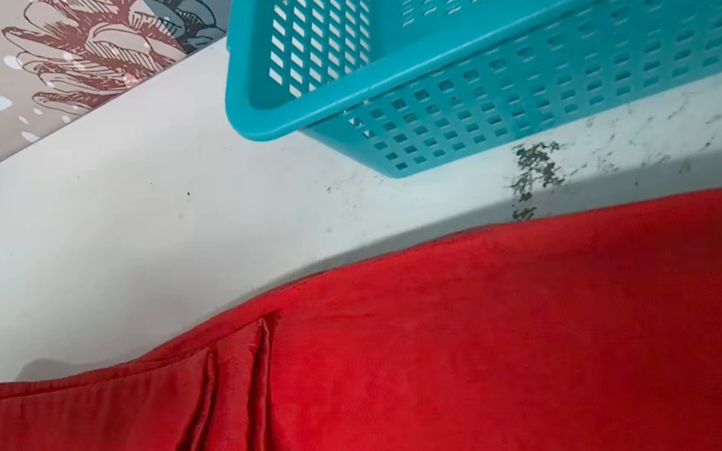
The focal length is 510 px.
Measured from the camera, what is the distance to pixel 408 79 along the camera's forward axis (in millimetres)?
204

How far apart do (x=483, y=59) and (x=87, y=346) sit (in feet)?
1.185

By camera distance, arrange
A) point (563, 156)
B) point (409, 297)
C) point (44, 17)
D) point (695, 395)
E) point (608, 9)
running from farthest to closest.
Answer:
point (44, 17) > point (563, 156) > point (409, 297) > point (608, 9) > point (695, 395)

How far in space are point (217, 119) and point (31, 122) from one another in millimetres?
360

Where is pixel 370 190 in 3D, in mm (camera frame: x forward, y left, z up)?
(324, -4, 18)

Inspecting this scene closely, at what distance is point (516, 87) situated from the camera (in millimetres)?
238

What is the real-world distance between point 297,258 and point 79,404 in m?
0.181

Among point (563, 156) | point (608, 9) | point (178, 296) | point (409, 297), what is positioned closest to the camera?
point (608, 9)

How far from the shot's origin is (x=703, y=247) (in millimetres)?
188

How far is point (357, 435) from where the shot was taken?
8.52 inches

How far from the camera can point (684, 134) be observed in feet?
0.826

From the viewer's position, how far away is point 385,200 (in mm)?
315

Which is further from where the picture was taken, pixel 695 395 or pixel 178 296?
pixel 178 296

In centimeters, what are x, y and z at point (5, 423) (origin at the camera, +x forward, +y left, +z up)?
(35.2, 27.3, -14.2)

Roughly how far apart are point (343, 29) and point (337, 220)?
0.110 meters

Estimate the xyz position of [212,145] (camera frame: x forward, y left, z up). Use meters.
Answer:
(0.427, 0.124, 0.059)

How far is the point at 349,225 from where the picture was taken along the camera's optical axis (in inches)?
12.59

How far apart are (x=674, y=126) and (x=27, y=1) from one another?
1.836ft

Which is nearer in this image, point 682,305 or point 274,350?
point 682,305

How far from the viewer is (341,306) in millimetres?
243

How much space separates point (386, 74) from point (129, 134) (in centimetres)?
38.1

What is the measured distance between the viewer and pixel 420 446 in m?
0.202

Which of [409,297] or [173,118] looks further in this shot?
[173,118]
